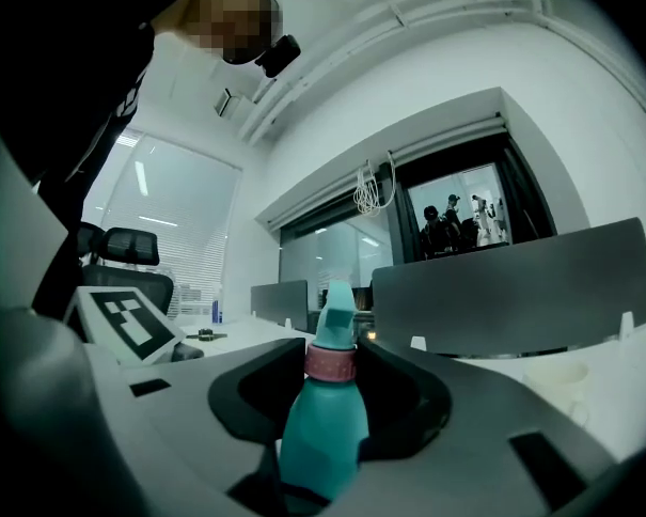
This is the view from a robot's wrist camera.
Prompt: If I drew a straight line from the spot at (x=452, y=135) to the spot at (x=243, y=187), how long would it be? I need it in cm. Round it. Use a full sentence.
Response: A straight line from the spot at (x=452, y=135) to the spot at (x=243, y=187) would be 187 centimetres long.

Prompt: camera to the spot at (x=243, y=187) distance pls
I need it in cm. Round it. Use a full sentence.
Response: The picture puts the spot at (x=243, y=187) at a depth of 162 centimetres.

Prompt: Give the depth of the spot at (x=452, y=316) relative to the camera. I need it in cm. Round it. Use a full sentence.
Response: The spot at (x=452, y=316) lies at roughly 30 centimetres from the camera.

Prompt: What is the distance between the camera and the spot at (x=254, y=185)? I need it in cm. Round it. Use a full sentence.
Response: The range from the camera to the spot at (x=254, y=185) is 171 centimetres.

